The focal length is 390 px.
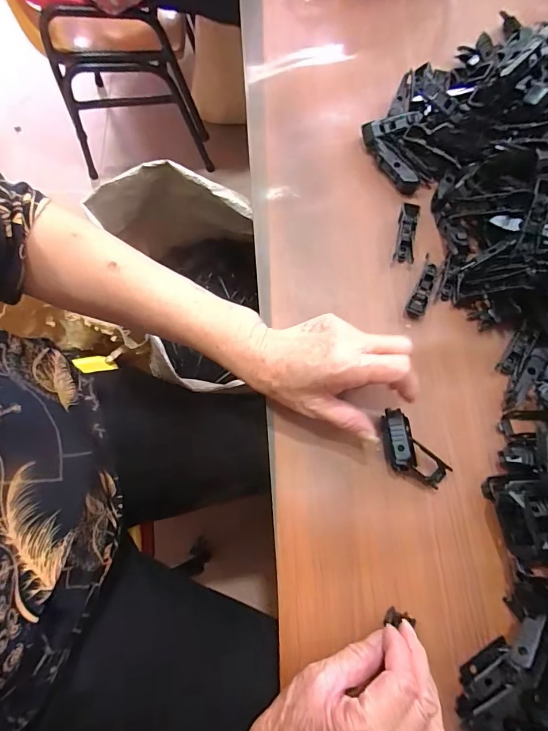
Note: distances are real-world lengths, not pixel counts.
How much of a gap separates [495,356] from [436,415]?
0.081 metres

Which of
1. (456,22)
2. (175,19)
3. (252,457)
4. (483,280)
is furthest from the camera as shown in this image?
(175,19)

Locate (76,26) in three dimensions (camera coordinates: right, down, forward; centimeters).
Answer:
(-41.9, -72.0, 81.9)

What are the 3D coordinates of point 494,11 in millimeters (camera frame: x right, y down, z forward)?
(275, -442, 482)

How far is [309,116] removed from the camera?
44.9 centimetres

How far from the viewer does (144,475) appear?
42.3 centimetres

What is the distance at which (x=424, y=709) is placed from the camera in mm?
230

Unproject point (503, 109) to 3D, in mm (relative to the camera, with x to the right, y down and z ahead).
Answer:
(227, -252, 381)

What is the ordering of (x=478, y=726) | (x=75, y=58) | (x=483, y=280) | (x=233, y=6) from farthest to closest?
(x=75, y=58) → (x=233, y=6) → (x=483, y=280) → (x=478, y=726)

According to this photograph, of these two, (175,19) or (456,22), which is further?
(175,19)

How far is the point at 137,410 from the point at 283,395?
210 millimetres

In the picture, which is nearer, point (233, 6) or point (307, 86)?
point (307, 86)

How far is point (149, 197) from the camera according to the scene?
555 millimetres

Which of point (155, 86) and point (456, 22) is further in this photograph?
point (155, 86)

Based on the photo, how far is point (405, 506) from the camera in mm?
323

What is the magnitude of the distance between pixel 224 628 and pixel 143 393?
0.276 metres

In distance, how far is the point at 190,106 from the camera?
989 millimetres

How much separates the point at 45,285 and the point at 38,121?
1.504 meters

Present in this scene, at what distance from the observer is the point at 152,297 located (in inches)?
11.58

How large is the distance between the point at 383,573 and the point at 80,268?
0.332 m

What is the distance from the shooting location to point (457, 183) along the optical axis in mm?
384

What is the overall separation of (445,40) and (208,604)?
0.731 metres

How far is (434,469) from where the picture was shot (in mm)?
327
